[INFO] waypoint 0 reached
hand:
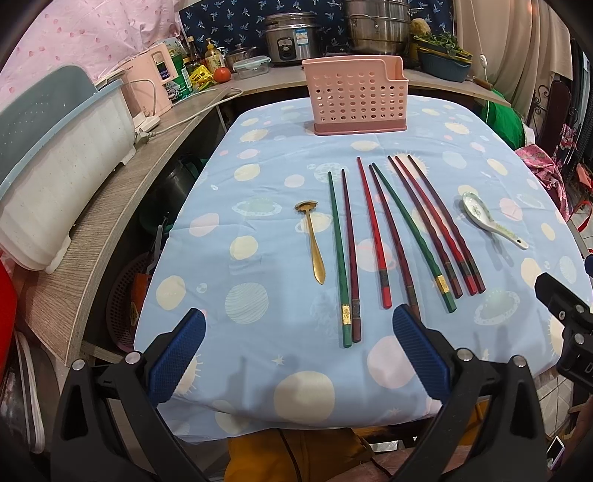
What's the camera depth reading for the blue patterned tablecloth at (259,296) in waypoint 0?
22.5 centimeters

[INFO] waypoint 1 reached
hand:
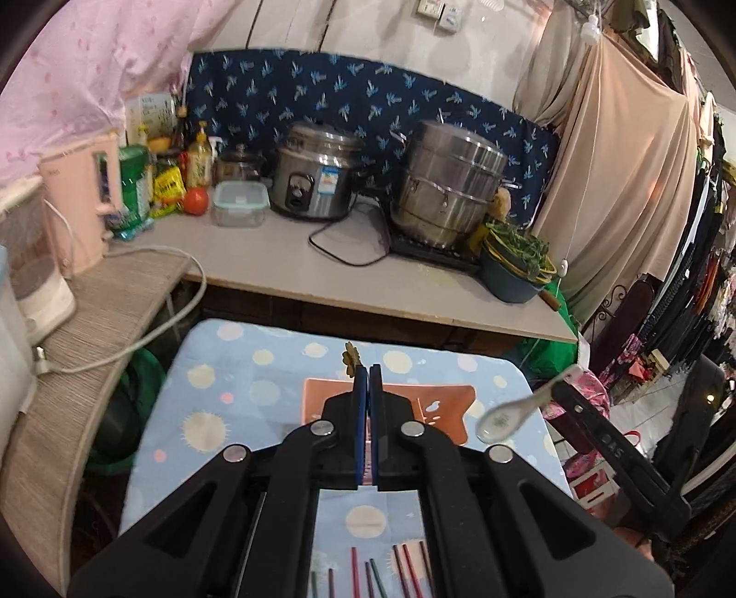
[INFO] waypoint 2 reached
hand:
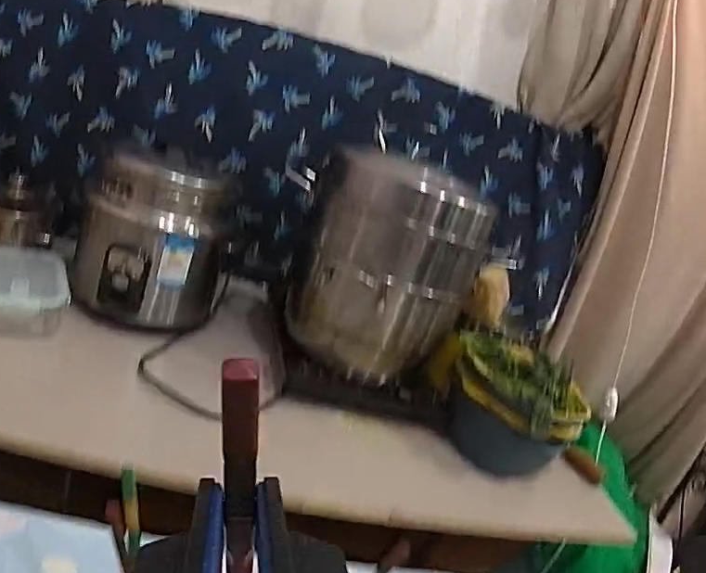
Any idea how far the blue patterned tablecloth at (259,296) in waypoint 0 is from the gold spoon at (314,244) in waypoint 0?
8.2 centimeters

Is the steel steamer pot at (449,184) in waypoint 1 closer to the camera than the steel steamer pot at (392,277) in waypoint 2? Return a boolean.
true

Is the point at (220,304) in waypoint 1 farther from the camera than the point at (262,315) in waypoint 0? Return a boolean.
true

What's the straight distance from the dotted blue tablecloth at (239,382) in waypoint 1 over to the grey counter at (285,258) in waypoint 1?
30.3 centimeters

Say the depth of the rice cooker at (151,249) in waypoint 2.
77.5 centimeters

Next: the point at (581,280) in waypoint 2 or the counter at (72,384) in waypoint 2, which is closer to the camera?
the counter at (72,384) in waypoint 2

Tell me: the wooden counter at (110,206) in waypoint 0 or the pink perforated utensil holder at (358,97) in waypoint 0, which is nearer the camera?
the wooden counter

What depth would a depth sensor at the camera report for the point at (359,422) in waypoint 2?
83.5 centimeters

